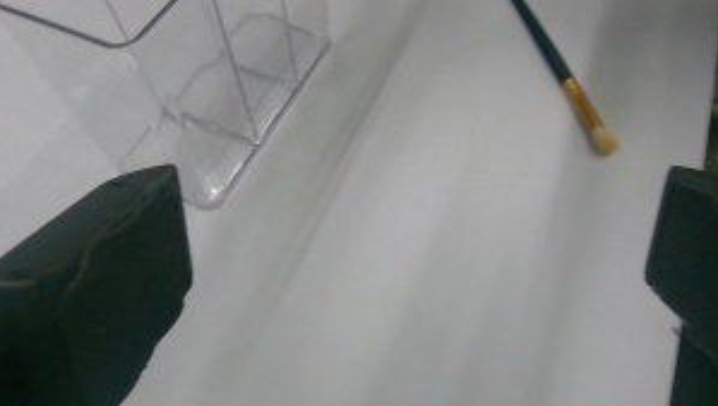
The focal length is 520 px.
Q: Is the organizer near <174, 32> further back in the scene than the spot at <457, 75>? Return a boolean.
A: False
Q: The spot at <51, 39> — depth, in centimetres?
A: 17.7 centimetres.
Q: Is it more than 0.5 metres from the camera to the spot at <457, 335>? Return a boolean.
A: False
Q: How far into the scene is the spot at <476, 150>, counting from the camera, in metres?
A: 0.265 metres.
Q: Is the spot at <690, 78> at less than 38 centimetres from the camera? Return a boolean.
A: True
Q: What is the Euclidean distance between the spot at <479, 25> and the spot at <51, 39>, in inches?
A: 9.0 inches.
